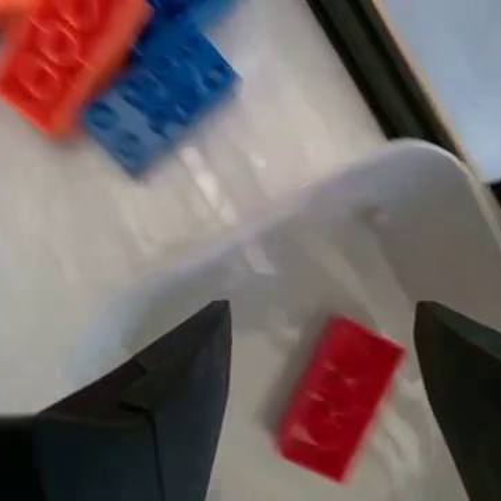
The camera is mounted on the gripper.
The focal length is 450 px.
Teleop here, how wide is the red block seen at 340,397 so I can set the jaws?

3.7 cm

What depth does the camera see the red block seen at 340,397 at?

20.2 cm

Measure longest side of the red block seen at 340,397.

6.8 cm

